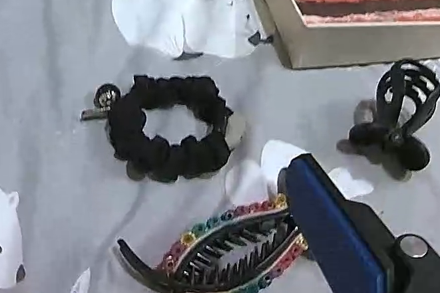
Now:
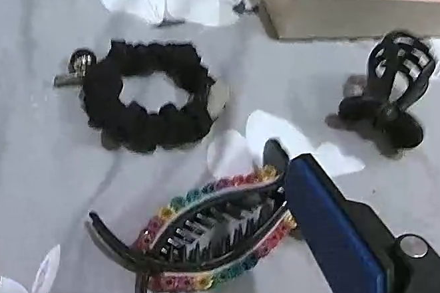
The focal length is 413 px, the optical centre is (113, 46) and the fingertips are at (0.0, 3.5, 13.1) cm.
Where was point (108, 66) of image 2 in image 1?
[131, 100]
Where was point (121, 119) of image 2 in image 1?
[144, 150]
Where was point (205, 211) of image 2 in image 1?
[223, 236]
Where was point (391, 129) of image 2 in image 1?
[399, 153]
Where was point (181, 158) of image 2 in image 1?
[201, 187]
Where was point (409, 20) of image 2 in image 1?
[418, 44]
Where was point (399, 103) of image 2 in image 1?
[407, 128]
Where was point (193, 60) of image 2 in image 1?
[211, 92]
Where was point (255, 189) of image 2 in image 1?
[270, 215]
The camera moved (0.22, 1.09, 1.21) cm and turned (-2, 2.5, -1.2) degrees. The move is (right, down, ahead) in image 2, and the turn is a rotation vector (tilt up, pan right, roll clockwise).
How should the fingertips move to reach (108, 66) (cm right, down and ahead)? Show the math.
Same point in image 1: (131, 100)
Lens distortion: small
Corrected for the turn = (131, 100) rotated by (2, -2.5, 1.2) degrees = (112, 86)
Parallax in y = 86 - 66 = 20 px
Pixels from centre = 86 - 46 = 40 px
Depth = (focal length * move down - pixels from centre * move ahead) / parallax = (413 * 1.09 - 40 * 1.21) / 20 = (450.17 - 48.4) / 20 = 401.77 / 20 = 20.1 cm
Right of the camera = (x - centre x) * depth / focal length = (108 - 113) * 20.1 / 413 = -0.2 cm
Down from the camera = (y - centre y) * depth / focal length = (66 - 46) * 20.1 / 413 = 1.0 cm
Offset = (right, down, depth) - fingertips = (-0.2, 1.0, 20.1) - (0.0, 3.5, 13.1) = (-0.2, -2.5, 7.0) cm
Between the fingers? no
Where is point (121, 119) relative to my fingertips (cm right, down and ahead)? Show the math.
Same point in image 1: (144, 150)
Lens distortion: too large to triangulate
Estimated depth: about 17.4 cm
Right of the camera = (x - centre x) * depth / focal length = (121 - 113) * 17.4 / 413 = 0.3 cm
Down from the camera = (y - centre y) * depth / focal length = (119 - 46) * 17.4 / 413 = 3.1 cm
Offset = (right, down, depth) - fingertips = (0.3, 3.1, 17.4) - (0.0, 3.5, 13.1) = (0.3, -0.4, 4.3) cm
Between the fingers? no
